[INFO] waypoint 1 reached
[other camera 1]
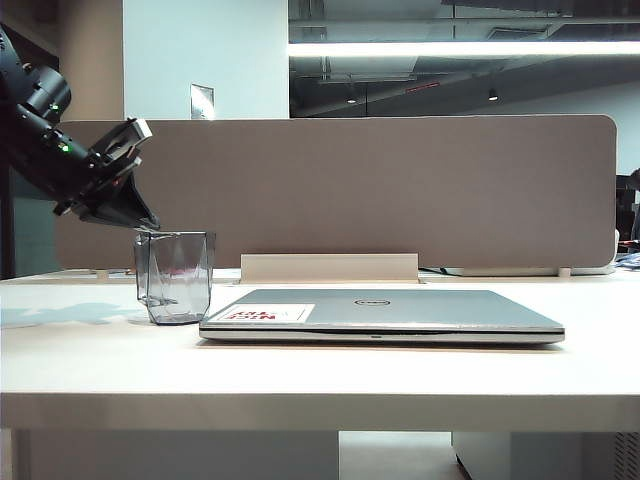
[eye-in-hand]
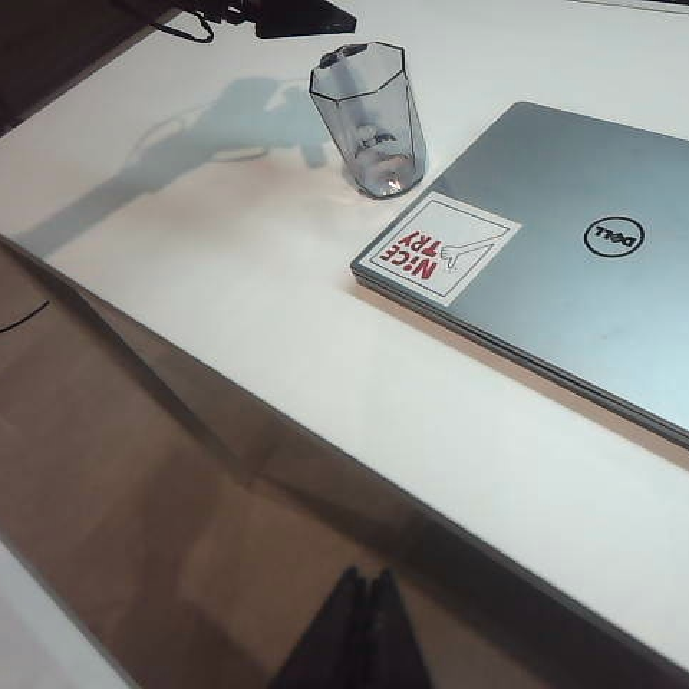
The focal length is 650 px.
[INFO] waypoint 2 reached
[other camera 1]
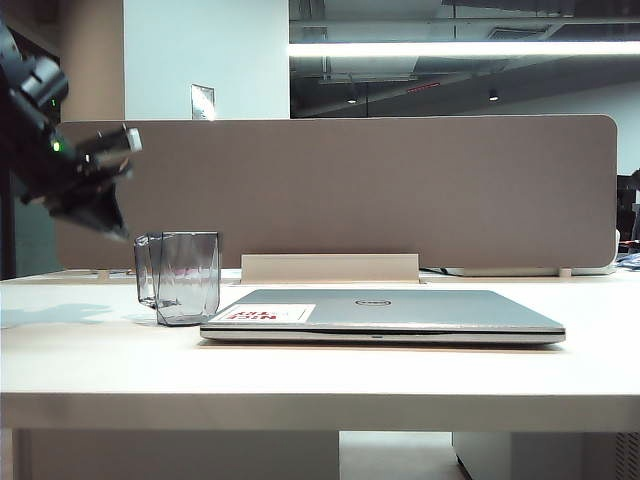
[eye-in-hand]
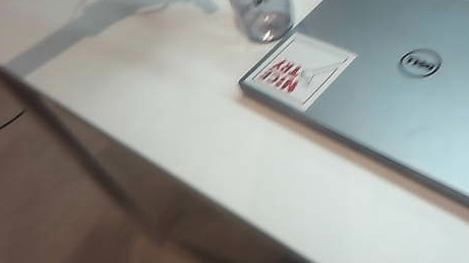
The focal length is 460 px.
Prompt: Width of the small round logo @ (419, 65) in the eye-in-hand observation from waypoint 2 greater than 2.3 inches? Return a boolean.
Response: false

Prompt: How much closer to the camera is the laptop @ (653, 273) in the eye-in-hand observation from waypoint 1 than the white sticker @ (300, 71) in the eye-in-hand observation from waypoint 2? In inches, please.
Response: 2.9 inches

